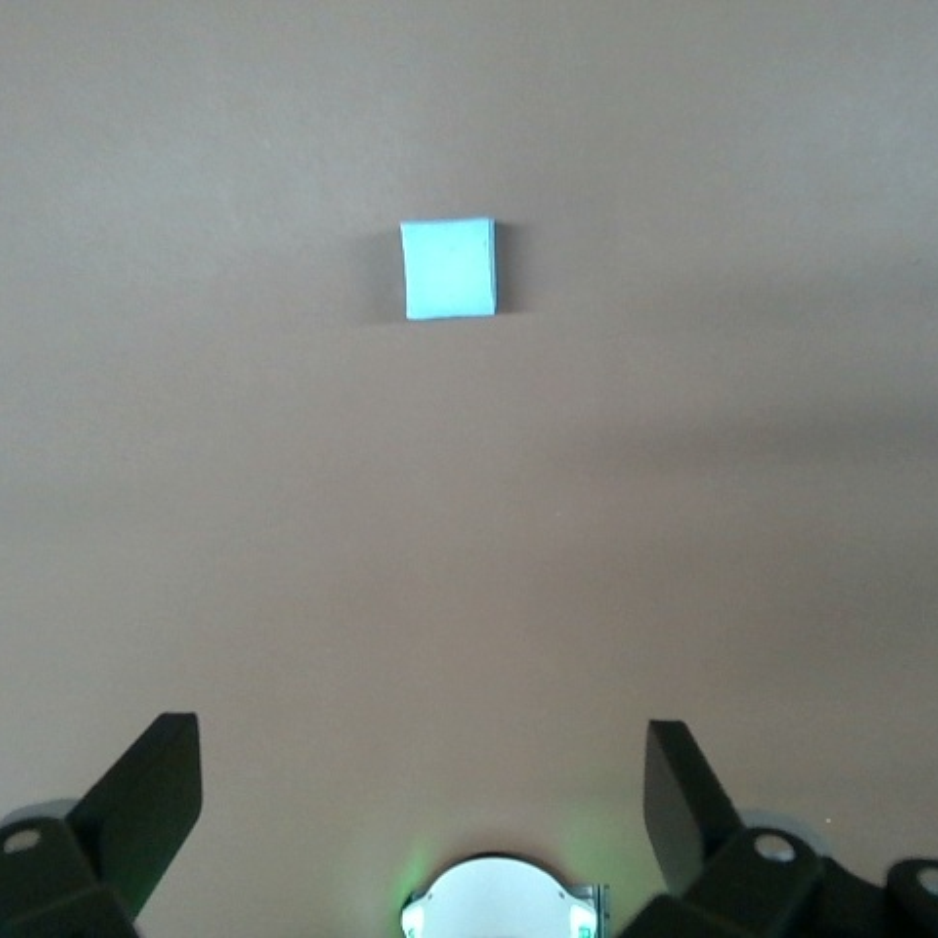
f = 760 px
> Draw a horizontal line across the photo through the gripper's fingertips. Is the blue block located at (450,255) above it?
yes
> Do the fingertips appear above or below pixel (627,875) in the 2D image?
above
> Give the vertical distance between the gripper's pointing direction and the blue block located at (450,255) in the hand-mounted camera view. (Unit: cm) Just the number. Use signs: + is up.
17.7
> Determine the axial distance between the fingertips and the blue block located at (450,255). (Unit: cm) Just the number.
34.1
